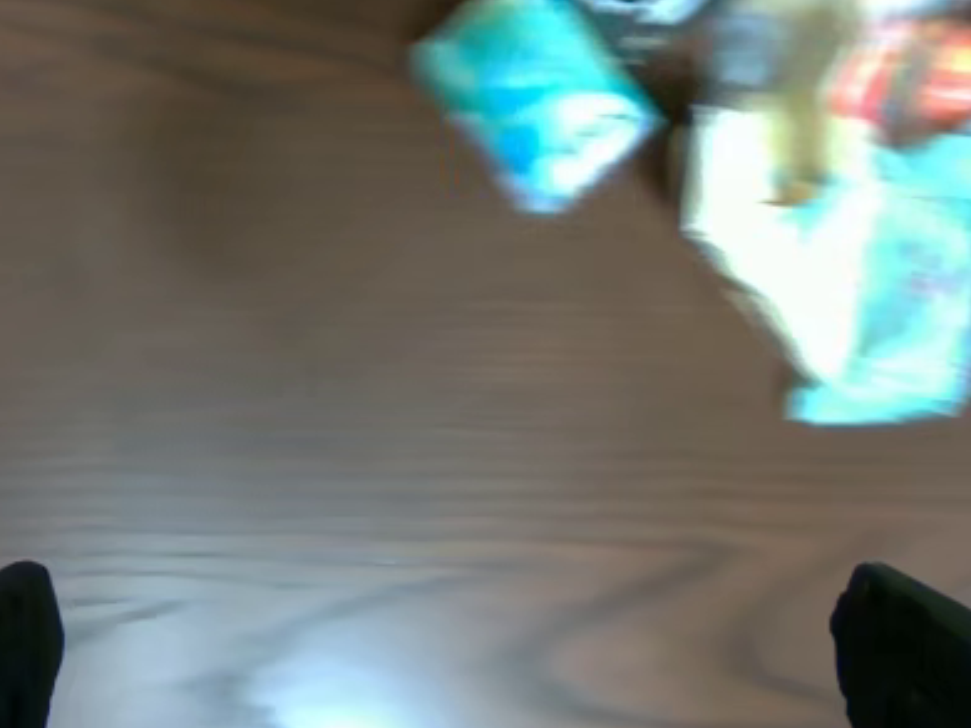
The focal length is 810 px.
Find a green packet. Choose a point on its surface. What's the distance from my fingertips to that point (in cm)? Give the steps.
Where the fingertips would meet: pixel (433, 615), depth ≈ 9.5 cm
Green packet: pixel (520, 70), depth ≈ 28.0 cm
Ahead = object depth − fingertip depth = 28.0 − 9.5 = 18.5 cm
Right of the fingertips ≈ 2.8 cm
Down from the fingertips ≈ -12.3 cm
Total distance = √(ahead² + right² + down²) = √(18.5² + 2.8² + (-12.3)²) = 22.4 cm
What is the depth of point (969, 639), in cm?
7.1
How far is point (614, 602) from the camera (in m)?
0.32
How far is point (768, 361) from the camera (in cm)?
33.9
